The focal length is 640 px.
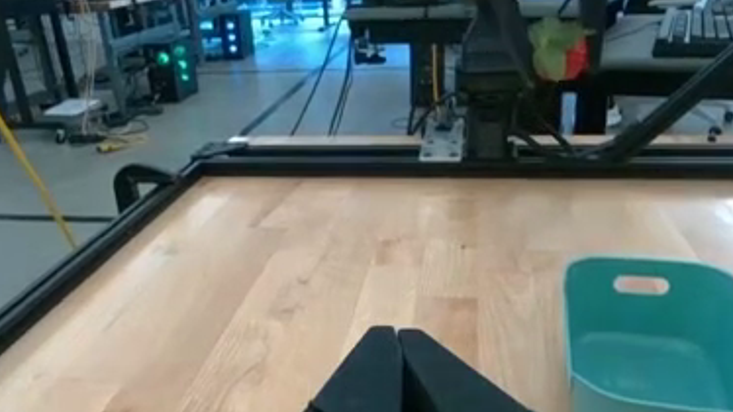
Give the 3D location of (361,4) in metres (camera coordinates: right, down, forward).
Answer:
(-0.012, -0.399, 1.298)

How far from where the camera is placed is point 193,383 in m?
0.42

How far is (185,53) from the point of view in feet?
16.58

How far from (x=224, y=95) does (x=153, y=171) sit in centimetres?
453.4

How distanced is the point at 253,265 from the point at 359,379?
50.5 cm

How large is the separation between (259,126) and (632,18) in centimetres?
292.9

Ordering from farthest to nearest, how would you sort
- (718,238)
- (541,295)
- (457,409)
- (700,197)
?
(700,197) → (718,238) → (541,295) → (457,409)

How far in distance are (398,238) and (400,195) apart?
11.5 cm

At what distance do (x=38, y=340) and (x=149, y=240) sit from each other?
183 mm

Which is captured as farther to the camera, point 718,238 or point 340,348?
point 718,238

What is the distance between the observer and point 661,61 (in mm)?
1027

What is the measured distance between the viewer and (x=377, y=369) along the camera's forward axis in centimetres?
8.7

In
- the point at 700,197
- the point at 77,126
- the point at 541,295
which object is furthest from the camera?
the point at 77,126

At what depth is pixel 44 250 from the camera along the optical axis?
269.2 centimetres

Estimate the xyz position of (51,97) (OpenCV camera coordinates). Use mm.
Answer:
(-2425, -834, 4844)

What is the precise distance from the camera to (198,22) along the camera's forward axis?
5.19 metres

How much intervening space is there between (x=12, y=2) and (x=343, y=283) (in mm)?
4202

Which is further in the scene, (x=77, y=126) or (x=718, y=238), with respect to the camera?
(x=77, y=126)

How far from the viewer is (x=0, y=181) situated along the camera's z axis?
11.774 feet

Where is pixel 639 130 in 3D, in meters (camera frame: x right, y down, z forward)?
(0.310, -0.085, 0.740)

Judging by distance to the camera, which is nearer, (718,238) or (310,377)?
(310,377)

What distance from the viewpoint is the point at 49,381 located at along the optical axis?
0.42 metres

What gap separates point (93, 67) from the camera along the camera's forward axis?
181.63 inches
